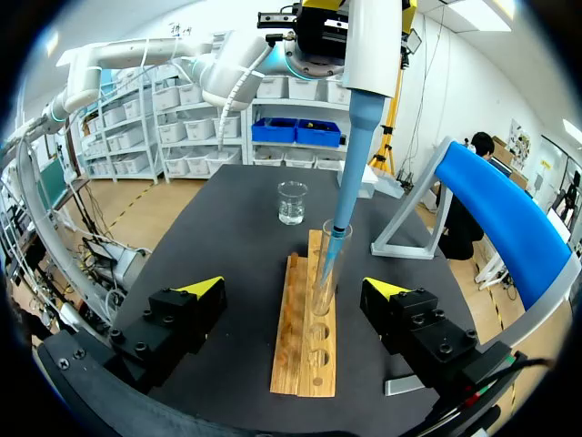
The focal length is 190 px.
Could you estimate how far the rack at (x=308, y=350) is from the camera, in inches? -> 6.2 in
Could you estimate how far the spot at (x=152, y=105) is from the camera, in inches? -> 66.0 in
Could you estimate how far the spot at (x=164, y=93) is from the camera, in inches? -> 54.4 in
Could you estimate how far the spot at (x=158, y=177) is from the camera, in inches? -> 87.9 in
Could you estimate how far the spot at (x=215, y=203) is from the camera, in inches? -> 19.7 in
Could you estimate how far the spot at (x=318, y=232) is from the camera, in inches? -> 11.9 in
